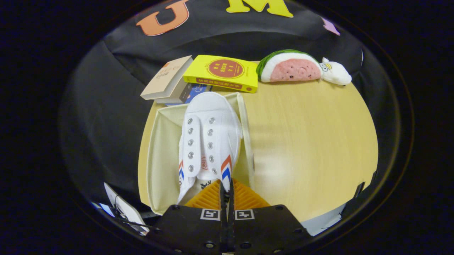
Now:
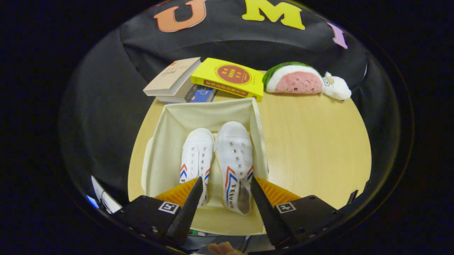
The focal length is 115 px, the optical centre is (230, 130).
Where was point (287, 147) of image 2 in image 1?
[286, 138]
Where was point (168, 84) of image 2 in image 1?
[162, 87]
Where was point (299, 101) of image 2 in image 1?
[297, 88]
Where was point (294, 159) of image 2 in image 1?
[294, 150]
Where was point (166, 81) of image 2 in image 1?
[160, 84]
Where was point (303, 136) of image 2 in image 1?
[303, 125]
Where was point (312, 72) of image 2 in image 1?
[307, 58]
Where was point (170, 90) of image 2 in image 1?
[165, 92]
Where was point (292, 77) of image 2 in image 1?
[285, 65]
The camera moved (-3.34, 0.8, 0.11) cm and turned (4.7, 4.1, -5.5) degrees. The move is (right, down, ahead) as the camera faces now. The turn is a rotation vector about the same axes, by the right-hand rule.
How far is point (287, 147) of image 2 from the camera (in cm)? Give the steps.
Match in image 1: (286, 138)
Lens distortion: too large to triangulate
Depth ≈ 30.4 cm
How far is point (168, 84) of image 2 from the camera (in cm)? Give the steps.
Match in image 1: (162, 87)
Lens distortion: too large to triangulate
Depth ≈ 32.2 cm
